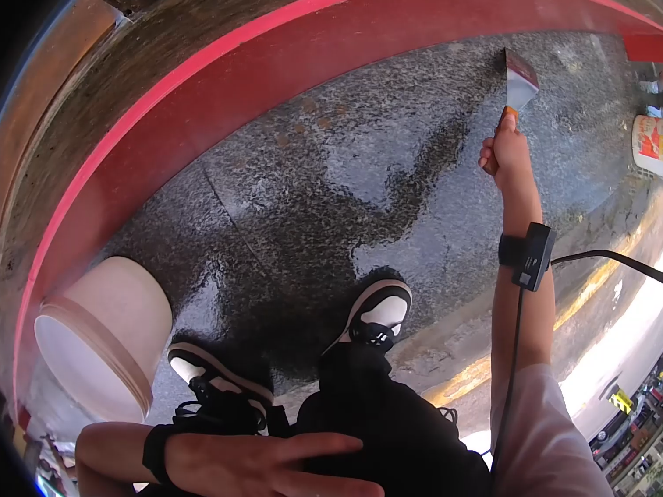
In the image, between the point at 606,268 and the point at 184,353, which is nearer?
the point at 184,353

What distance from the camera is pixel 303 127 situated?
0.36m

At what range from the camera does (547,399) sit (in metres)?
0.15

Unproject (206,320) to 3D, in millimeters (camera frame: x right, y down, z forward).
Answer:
(-247, 137, 469)

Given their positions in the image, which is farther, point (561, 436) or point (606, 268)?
point (606, 268)

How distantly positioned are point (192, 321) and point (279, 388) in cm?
25.5

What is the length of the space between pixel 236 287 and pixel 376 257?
251 millimetres

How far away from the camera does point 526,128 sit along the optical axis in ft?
1.26

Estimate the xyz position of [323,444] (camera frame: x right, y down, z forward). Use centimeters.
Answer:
(-0.9, 10.7, 11.9)

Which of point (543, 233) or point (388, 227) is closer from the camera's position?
point (543, 233)

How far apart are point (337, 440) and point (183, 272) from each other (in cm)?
40.8

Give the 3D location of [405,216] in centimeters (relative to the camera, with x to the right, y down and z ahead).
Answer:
(12.4, -5.3, 43.7)

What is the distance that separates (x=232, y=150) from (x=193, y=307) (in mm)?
292

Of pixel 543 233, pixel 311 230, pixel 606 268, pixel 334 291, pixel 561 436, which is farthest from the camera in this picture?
pixel 606 268

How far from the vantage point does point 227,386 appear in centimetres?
45.9

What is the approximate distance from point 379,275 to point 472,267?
0.20 meters

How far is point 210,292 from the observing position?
44.6 centimetres

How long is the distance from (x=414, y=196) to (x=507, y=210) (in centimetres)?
16.7

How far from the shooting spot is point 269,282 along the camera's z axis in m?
0.45

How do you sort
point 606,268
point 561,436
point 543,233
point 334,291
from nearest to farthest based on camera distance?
point 561,436
point 543,233
point 334,291
point 606,268

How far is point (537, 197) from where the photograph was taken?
0.836ft

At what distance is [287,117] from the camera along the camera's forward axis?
355mm

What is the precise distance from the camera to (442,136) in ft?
1.27
